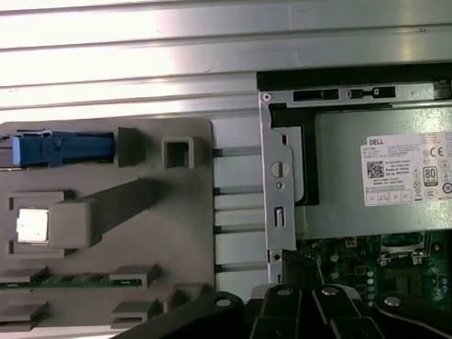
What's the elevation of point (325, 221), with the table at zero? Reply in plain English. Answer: Its height is 15.5 centimeters.
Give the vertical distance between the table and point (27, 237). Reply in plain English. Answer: It's 1.7 centimeters up.
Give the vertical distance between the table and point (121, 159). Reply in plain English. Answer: It's 3.4 centimeters up.
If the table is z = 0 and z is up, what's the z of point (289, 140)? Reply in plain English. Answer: It's 16.9 centimeters up.
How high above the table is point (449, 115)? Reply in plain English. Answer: Its height is 15.6 centimeters.
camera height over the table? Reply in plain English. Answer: The camera is at 37.6 centimeters.
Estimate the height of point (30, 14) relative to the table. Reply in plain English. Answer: It's 0.0 centimeters up.
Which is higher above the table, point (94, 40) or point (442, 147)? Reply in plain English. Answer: Point (442, 147) is higher.
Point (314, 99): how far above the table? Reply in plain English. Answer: Its height is 16.5 centimeters.
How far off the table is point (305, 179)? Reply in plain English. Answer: It's 16.7 centimeters up.
